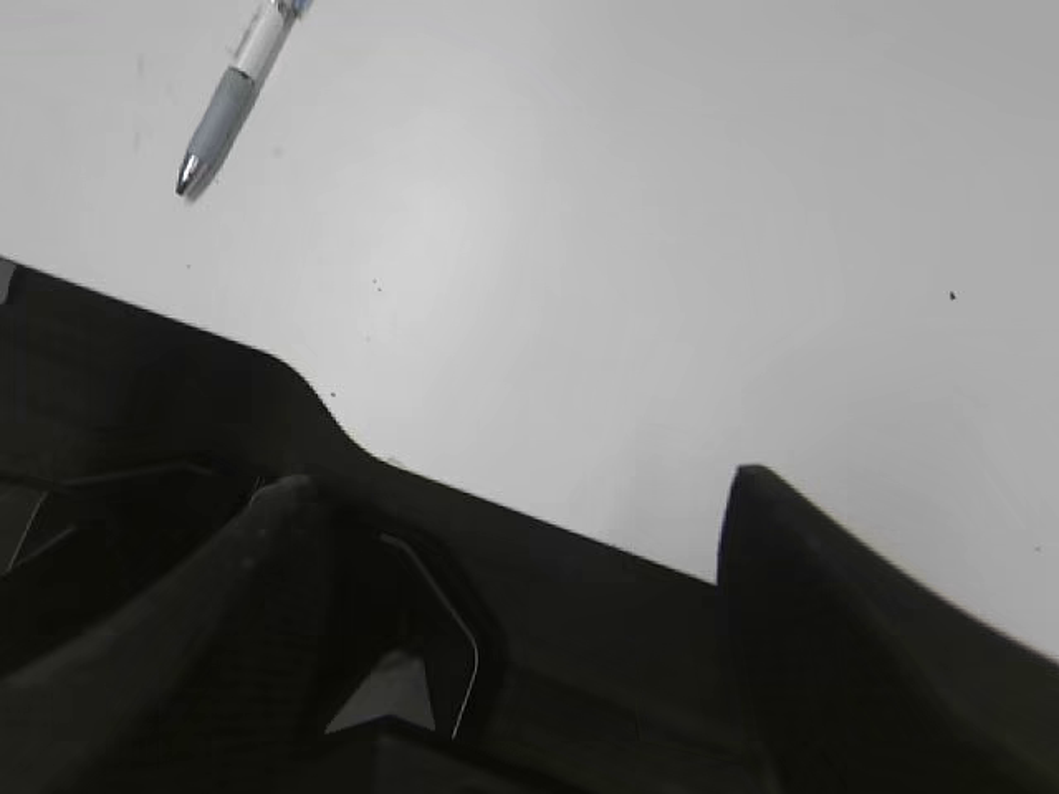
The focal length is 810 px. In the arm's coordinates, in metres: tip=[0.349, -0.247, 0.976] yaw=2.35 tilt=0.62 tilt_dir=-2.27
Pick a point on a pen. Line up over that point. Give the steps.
Pen: at (267, 33)
Spot straight below the gripper: (548, 529)
Error right in the image ≈ -0.112 m
Error up in the image ≈ 0.199 m
Image right, in the arm's axes = (cos(yaw), sin(yaw)) = (cos(2.35), sin(2.35)) = (-0.703, 0.711)
Image up, in the arm's axes = (-sin(yaw), cos(yaw)) = (-0.711, -0.703)
Move = error right × image right + error up × image up = -0.112 × (-0.703, 0.711) + 0.199 × (-0.711, -0.703) = (-0.063, -0.220) m
New position = tip + move = (0.349, -0.247) + (-0.063, -0.220) = (0.286, -0.467) m
Distance to move = √((-0.063)² + (-0.220)²) = 0.229 m
Lined up before the move (within 0.02 m)? 0.229 ≥ 0.02, so no
